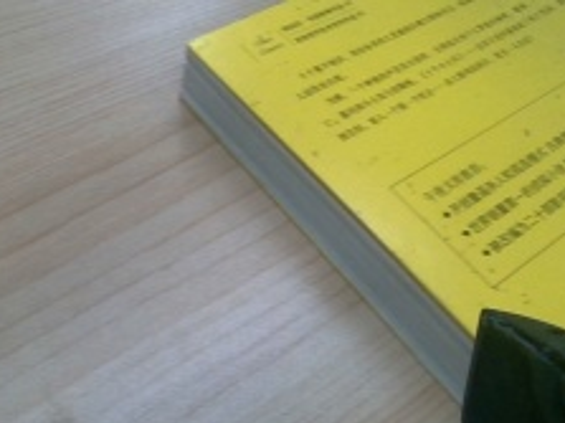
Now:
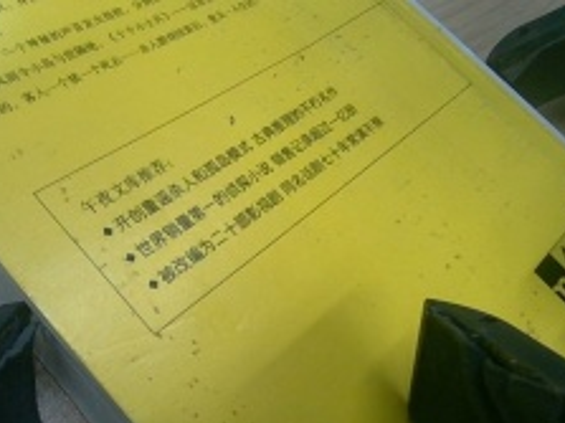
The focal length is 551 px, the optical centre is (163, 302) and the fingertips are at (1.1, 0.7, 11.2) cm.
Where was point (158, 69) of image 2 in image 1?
[462, 96]
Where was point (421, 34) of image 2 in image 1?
out of view
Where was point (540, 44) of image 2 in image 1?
out of view
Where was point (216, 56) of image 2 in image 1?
[506, 85]
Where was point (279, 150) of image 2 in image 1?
out of view
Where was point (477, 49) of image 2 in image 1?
out of view
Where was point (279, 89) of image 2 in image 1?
[563, 107]
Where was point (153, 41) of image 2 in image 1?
[454, 76]
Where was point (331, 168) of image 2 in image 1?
out of view
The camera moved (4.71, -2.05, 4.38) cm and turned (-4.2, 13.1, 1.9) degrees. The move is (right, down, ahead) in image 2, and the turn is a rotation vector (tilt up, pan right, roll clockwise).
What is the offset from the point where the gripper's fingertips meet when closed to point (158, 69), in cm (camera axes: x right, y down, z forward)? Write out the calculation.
In image 1: (462, 96)
Lens distortion: small
Without the rotation = (462, 96) rotated by (4.2, -13.1, -1.9) degrees = (314, 62)
Parallax in x = 314 - 158 = 156 px
Pixels from centre = 314 - 163 = 151 px
Depth = (focal length * move right - pixels from centre * move ahead) / parallax = (551 * 4.71 - 151 * 4.38) / 156 = (2595.21 - 661.38) / 156 = 1933.83 / 156 = 12.4 cm
Right of the camera = (x - centre x) * depth / focal length = (158 - 163) * 12.4 / 551 = -0.1 cm
Down from the camera = (y - centre y) * depth / focal length = (69 - 302) * 12.4 / 551 = -5.2 cm
Offset = (right, down, depth) - fingertips = (-0.1, -5.2, 12.4) - (1.1, 0.7, 11.2) = (-1.2, -5.9, 1.2) cm
Between the fingers? no
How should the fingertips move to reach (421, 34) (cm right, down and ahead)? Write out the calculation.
In image 1: out of view, so can't triangulate
Depth by eye ≈ 15.0 cm
Right of the camera = (x - centre x) * depth / focal length = (421 - 163) * 15.0 / 551 = 7.0 cm
Down from the camera = (y - centre y) * depth / focal length = (34 - 302) * 15.0 / 551 = -7.3 cm
Offset = (right, down, depth) - fingertips = (7.0, -7.3, 15.0) - (1.1, 0.7, 11.2) = (5.9, -8.0, 3.8) cm
Between the fingers? no
